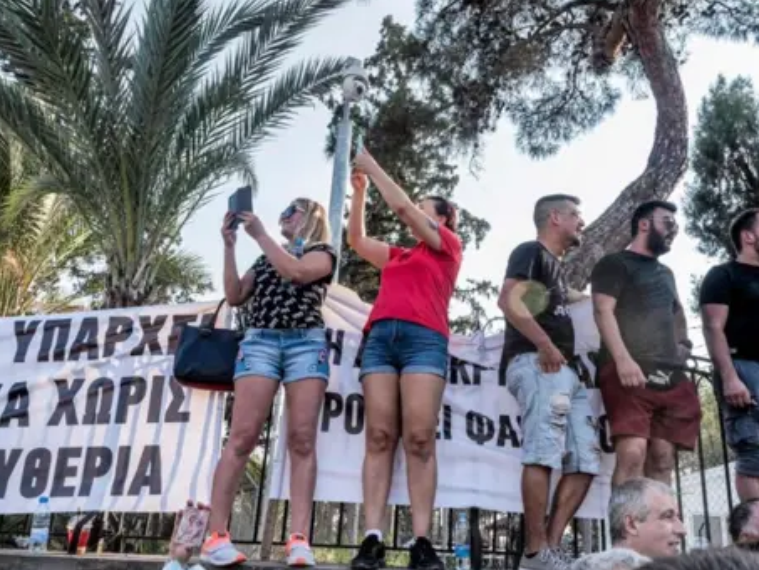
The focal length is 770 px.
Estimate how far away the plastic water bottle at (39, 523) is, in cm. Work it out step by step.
Opposite edges: (44, 495), (37, 551)
True size ~ 29.9 cm
Apparent size = sqrt((44 - 37)**2 + (551 - 495)**2) = 56 px
Distance = focal length * true size / apparent size = 770 * 29.9 / 56 = 411.1 cm
